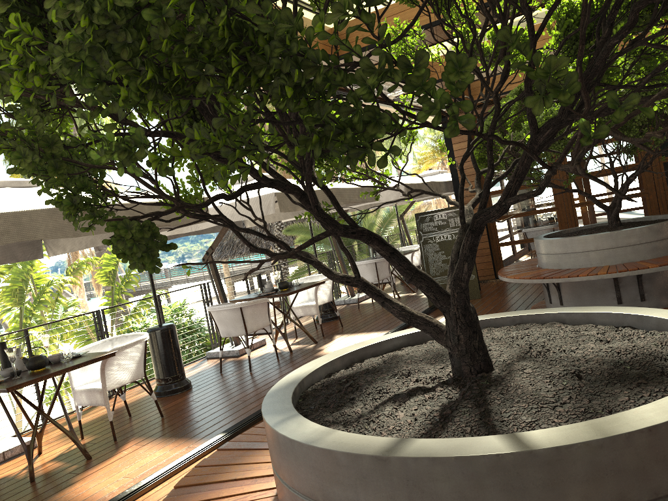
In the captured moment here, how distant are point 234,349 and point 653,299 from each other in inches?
192

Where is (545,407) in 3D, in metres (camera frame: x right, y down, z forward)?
(0.57, 0.45, 1.55)

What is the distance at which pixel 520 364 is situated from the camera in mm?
1866

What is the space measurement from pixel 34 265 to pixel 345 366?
9488 mm

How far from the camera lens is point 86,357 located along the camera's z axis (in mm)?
4688

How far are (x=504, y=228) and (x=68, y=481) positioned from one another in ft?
25.5

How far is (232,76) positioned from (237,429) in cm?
401

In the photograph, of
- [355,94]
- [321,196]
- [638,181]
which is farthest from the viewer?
[638,181]

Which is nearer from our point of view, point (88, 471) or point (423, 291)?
point (423, 291)

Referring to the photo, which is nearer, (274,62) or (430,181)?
(274,62)

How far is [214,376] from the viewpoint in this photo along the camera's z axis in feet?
21.5

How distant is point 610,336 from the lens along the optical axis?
2.12 meters

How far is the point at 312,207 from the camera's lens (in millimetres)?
1723

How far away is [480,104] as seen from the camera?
960cm

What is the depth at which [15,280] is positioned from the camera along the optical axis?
10.5 m

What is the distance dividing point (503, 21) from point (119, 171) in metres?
1.14

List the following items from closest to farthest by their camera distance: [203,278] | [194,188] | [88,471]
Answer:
[194,188] → [88,471] → [203,278]

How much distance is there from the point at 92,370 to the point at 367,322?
13.0 ft

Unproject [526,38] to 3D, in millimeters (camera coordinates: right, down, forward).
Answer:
(964, -1004, 2894)

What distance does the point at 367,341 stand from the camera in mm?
2732

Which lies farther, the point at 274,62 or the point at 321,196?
the point at 321,196

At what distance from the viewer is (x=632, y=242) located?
5735 mm

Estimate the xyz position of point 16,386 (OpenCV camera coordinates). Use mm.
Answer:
(-2190, 1015, 3991)
